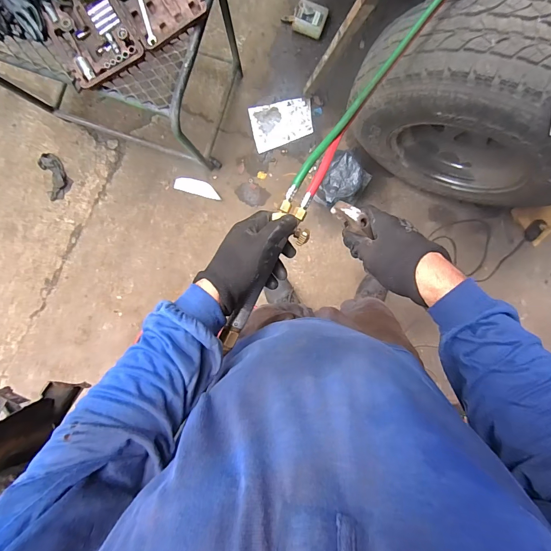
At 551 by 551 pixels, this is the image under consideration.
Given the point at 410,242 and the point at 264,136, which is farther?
the point at 264,136

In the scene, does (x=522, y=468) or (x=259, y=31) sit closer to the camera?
(x=522, y=468)

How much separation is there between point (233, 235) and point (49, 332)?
1431mm

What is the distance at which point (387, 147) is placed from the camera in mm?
1104

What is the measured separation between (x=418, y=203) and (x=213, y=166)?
0.889 meters

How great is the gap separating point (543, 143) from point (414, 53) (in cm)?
35.6

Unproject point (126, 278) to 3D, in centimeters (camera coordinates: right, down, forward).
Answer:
(-64.3, 0.7, 145.2)

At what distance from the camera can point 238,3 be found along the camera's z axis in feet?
4.404

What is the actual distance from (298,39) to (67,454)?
1.570 meters

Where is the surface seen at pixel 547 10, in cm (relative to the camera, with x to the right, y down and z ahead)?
(53.9, -52.6, 61.2)

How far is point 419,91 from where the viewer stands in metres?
0.761

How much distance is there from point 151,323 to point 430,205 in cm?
132.7

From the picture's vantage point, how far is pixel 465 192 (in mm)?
1159

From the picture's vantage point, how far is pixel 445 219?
54.78 inches

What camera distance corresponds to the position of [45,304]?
4.856ft

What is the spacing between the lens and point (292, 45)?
134.2 cm

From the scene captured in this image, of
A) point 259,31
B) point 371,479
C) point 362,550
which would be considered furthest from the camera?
point 259,31

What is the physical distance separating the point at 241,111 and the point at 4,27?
769 millimetres

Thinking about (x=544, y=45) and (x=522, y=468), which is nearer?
(x=522, y=468)

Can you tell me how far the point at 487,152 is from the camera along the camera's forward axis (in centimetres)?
107.8

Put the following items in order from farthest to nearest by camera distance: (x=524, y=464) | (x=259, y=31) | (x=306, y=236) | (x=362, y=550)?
(x=259, y=31) → (x=306, y=236) → (x=524, y=464) → (x=362, y=550)

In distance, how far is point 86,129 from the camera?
55.29 inches

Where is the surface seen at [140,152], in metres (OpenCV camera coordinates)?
(-0.580, -0.529, 1.401)
